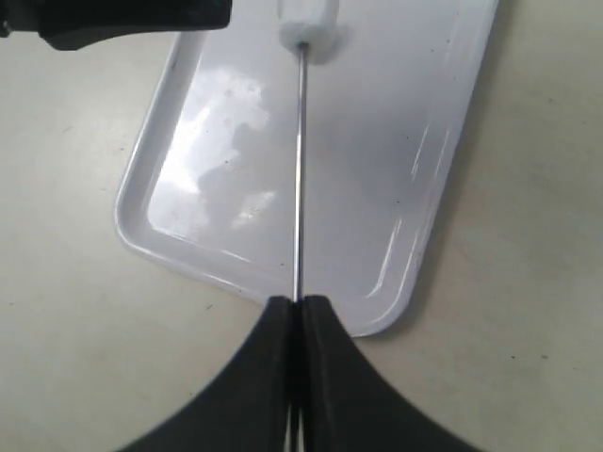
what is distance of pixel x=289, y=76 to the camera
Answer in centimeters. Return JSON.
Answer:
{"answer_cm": 28.8}
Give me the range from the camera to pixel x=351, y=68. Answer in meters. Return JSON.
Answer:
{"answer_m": 0.275}
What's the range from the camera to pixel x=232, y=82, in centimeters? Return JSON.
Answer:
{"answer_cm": 30.3}
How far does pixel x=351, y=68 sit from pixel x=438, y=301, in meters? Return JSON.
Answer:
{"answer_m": 0.141}
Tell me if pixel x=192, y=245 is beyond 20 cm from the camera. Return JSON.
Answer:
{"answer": true}
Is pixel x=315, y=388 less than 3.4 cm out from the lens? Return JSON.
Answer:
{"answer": false}
